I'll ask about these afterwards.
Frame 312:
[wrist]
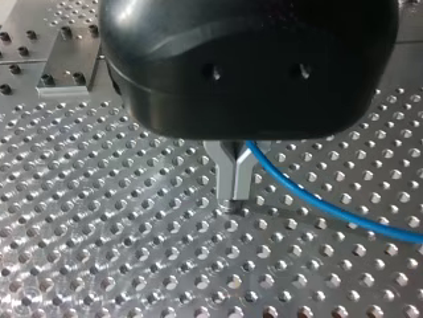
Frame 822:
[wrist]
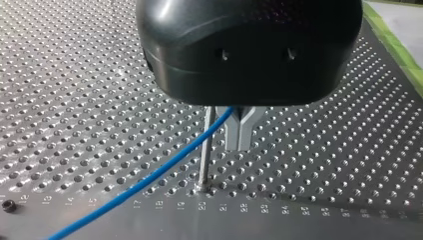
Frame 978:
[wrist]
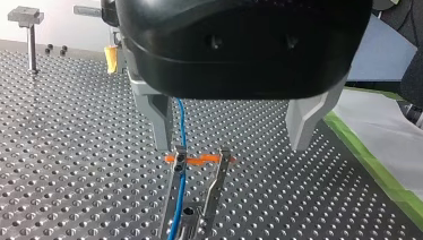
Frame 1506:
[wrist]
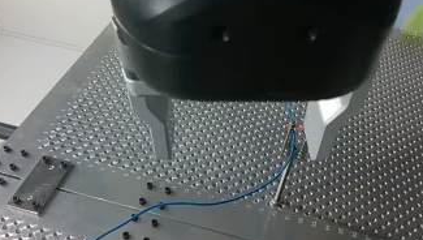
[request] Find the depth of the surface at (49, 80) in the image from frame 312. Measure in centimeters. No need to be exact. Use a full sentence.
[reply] The z-distance from the camera to the surface at (49, 80) in the image from frame 312 is 38 centimeters.
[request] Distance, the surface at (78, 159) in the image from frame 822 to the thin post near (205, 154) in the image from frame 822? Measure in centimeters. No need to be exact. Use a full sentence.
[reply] distance from the surface at (78, 159) in the image from frame 822 to the thin post near (205, 154) in the image from frame 822 is roughly 14 centimeters
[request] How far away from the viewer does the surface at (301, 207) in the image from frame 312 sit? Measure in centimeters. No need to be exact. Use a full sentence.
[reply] The surface at (301, 207) in the image from frame 312 lies at roughly 28 centimeters from the camera.
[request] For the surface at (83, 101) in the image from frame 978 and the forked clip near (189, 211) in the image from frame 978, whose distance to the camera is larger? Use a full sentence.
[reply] Between the surface at (83, 101) in the image from frame 978 and the forked clip near (189, 211) in the image from frame 978, the greater distance from the camera belongs to the surface at (83, 101) in the image from frame 978.
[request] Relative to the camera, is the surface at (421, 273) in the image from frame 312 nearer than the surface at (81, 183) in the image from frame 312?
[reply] yes
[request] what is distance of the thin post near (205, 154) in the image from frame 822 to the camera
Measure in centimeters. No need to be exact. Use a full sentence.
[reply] Looking through the camera, the thin post near (205, 154) in the image from frame 822 is about 27 centimeters away.
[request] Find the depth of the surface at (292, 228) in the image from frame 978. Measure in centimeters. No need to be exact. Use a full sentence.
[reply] The photo places the surface at (292, 228) in the image from frame 978 at a depth of 39 centimeters.
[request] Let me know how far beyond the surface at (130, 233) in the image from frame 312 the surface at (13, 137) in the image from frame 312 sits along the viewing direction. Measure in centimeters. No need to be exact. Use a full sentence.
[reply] Subtracting the depth of the surface at (130, 233) in the image from frame 312 from that of the surface at (13, 137) in the image from frame 312 gives 7 centimeters.
